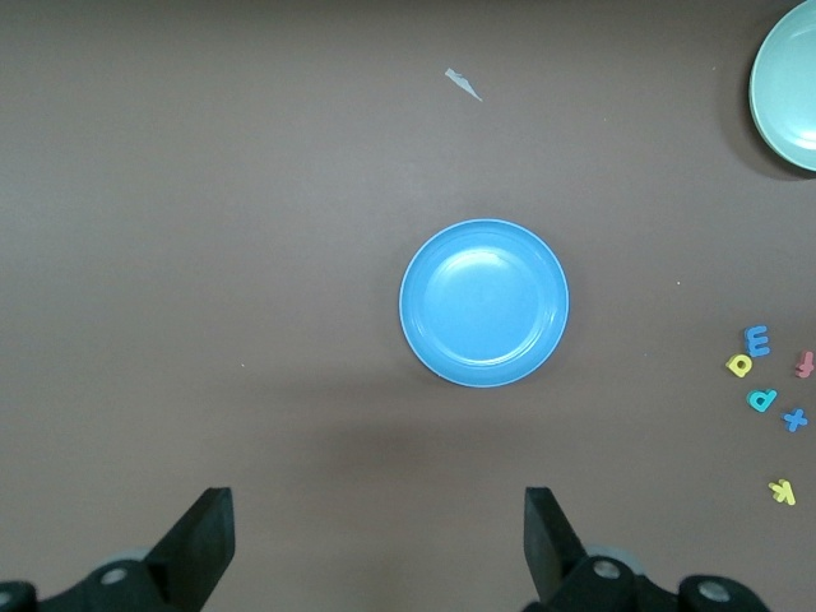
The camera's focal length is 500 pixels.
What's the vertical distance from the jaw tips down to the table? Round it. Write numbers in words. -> Forty-four centimetres
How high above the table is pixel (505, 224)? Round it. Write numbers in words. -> Two centimetres
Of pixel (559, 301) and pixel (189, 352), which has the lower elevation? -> Pixel (189, 352)
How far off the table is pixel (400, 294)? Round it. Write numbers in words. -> Three centimetres
